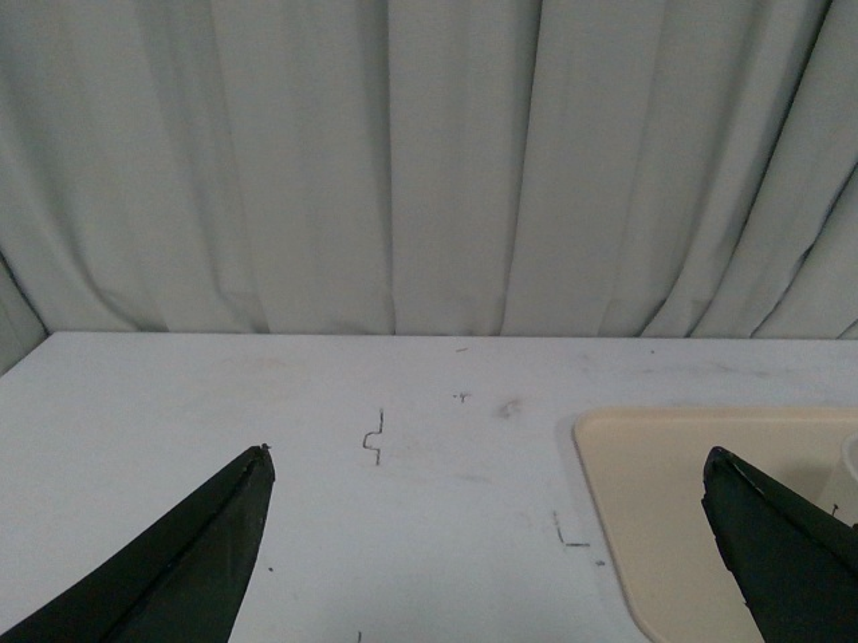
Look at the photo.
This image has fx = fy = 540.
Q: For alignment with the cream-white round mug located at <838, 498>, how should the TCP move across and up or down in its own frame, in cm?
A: 25.1 right, 19.1 down
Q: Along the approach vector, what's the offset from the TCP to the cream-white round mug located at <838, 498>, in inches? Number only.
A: 6.3
